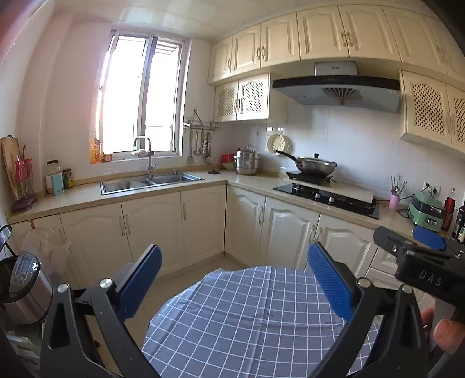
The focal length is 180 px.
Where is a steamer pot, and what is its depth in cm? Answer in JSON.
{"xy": [247, 161], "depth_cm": 172.3}
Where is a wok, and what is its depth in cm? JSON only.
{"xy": [315, 167], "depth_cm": 116.0}
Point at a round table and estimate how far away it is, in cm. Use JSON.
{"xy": [247, 319], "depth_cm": 35.3}
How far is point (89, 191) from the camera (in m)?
0.959
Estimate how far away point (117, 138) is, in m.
1.355
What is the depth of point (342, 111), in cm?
118.3
